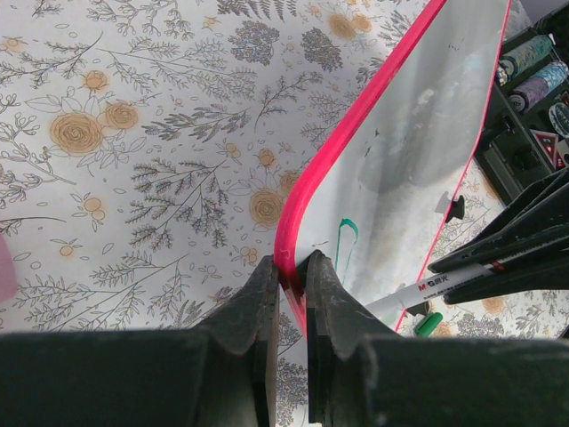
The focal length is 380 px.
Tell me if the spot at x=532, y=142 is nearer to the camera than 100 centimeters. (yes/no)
yes
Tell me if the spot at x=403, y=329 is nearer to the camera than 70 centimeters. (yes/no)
yes
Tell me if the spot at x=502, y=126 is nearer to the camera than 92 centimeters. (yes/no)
yes
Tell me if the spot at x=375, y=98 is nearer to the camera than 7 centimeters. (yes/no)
no
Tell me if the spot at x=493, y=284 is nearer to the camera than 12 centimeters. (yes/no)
no
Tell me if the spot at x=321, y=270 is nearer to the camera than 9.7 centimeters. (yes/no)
no
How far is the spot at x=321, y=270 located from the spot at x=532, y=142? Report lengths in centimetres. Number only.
55.6
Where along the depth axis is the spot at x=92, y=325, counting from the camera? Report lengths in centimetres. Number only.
30.1
